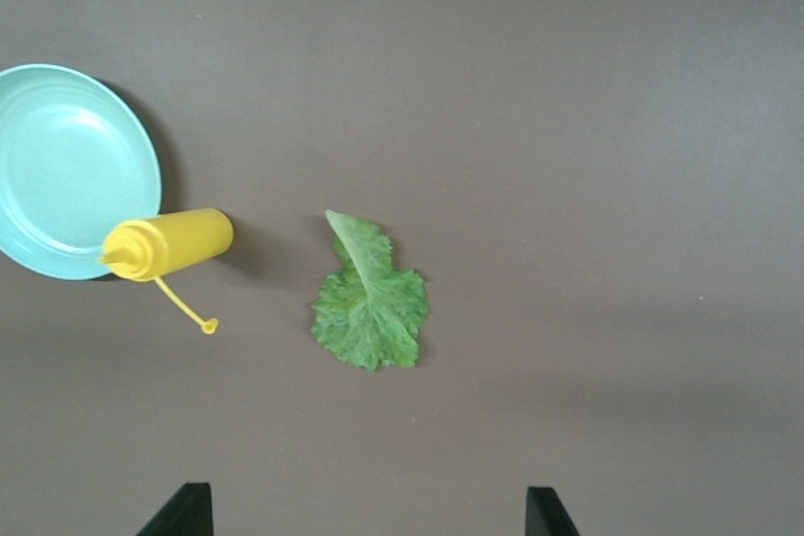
The Euclidean distance from the gripper fingertips to the yellow mustard bottle is 322 mm.
The Euclidean distance from the gripper fingertips to the green lettuce leaf is 365 mm.
